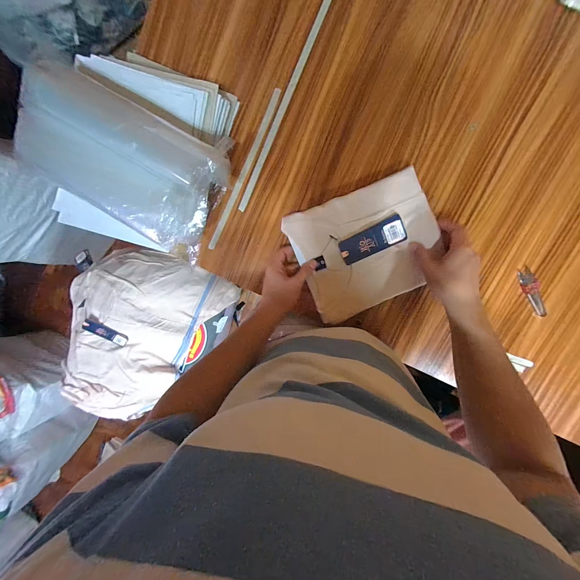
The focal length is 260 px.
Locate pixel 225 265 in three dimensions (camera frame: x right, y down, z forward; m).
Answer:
(-0.132, -0.051, 0.523)

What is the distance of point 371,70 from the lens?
45.5 centimetres

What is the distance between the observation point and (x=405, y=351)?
525 mm

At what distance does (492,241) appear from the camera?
0.484m

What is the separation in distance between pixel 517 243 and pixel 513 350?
210 mm

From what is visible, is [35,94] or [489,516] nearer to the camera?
[489,516]

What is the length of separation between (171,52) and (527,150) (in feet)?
2.172

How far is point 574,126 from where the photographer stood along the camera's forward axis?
0.448 m

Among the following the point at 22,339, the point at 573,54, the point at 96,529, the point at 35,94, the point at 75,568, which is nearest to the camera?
the point at 75,568

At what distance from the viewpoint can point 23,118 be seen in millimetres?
355

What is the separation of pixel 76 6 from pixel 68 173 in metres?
0.880

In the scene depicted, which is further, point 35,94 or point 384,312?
point 384,312

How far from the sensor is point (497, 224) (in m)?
0.480

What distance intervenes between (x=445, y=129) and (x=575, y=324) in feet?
1.463

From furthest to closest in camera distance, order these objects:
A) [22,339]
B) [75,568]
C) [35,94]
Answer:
[22,339]
[35,94]
[75,568]

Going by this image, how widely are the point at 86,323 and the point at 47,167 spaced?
49.1 cm

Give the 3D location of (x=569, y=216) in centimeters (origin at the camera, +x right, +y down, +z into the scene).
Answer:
(50.8, -13.4, 46.7)

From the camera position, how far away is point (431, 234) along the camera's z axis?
46.1cm

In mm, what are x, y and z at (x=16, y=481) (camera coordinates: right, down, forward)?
(-1064, 744, 992)

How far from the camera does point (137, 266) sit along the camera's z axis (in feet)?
2.533

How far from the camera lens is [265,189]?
0.495 meters

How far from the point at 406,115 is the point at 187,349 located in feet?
2.754

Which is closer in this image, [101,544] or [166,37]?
[101,544]
